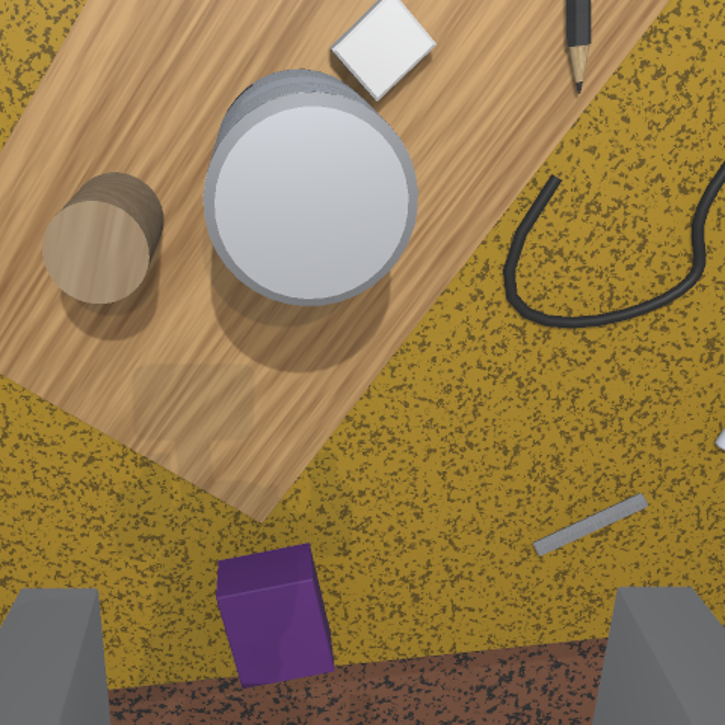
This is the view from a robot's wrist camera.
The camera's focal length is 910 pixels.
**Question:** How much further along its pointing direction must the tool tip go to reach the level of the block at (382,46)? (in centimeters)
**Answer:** ~30.8cm.

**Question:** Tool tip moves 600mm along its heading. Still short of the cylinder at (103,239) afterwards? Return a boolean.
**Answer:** False

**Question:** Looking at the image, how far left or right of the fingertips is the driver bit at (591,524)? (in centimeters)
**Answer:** 15.6cm to the right.

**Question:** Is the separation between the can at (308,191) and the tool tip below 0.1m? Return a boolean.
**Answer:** False

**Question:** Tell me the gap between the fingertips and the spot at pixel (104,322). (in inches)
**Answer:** ~13.5in.

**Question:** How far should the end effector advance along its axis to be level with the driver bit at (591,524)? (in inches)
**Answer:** ~12.5in.

